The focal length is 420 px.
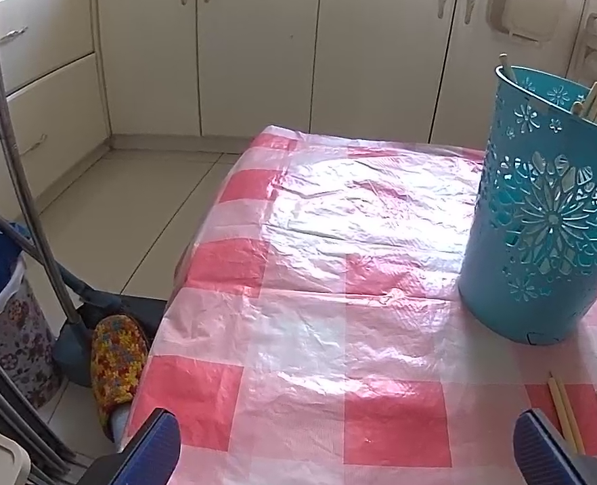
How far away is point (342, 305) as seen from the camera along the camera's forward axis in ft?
0.884

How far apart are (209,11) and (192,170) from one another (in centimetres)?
51.9

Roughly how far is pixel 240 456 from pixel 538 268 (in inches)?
7.57

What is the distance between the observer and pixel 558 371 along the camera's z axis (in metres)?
0.226

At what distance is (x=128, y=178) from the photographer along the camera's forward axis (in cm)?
130.1

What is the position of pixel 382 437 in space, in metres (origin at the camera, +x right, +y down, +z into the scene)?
(0.042, 0.100, 0.193)

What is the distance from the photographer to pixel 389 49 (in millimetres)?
1084

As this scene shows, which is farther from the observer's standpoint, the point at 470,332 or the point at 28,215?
the point at 28,215

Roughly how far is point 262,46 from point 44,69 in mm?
669

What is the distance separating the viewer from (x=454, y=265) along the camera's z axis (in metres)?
0.311

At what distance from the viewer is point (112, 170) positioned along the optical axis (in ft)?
4.426

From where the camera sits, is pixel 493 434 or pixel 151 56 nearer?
pixel 493 434

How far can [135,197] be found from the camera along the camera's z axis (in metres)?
1.210

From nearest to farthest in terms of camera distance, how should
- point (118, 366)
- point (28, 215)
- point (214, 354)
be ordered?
1. point (214, 354)
2. point (28, 215)
3. point (118, 366)

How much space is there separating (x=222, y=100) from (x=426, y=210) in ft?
3.519

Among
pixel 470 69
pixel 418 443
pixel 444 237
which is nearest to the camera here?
pixel 418 443

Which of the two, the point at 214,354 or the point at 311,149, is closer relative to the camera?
the point at 214,354

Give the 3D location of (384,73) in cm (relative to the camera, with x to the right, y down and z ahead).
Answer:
(23.8, -50.1, 113.2)

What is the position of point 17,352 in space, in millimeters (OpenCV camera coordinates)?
(-472, 161, 560)

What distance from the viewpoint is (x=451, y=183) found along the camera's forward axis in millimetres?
413

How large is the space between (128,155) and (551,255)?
4.891ft

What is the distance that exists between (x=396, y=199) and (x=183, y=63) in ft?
3.602

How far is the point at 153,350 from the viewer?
0.235 meters
